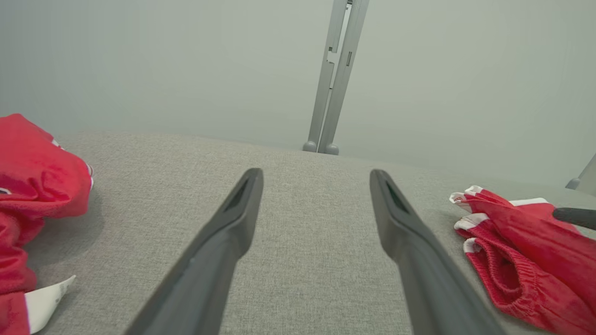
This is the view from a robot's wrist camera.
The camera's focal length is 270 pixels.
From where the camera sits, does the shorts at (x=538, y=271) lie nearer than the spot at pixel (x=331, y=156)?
yes
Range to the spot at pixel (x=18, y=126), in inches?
9.5 in
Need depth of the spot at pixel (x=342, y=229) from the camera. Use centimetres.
29.0 cm
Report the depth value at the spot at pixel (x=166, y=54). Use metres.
0.650 m
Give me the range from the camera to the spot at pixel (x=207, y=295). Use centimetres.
6.2 cm
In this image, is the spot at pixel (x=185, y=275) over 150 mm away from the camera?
no
